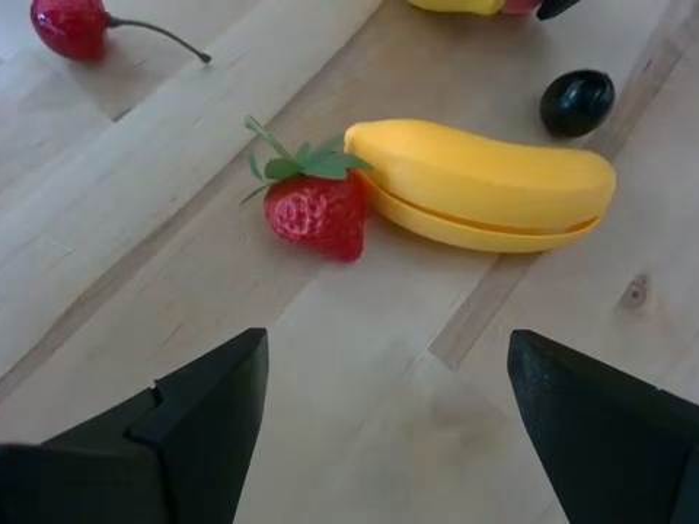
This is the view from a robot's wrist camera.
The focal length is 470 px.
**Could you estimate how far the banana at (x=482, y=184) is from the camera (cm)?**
The camera is 14.1 cm from the banana at (x=482, y=184).

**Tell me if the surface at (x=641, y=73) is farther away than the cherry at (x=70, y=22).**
Yes.

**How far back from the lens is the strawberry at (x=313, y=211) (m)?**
Looks like 0.135 m.

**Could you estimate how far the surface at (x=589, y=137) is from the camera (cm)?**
I'd estimate 18.6 cm.

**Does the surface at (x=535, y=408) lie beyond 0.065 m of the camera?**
Yes.

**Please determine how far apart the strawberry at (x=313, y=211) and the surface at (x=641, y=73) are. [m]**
Approximately 0.161 m.

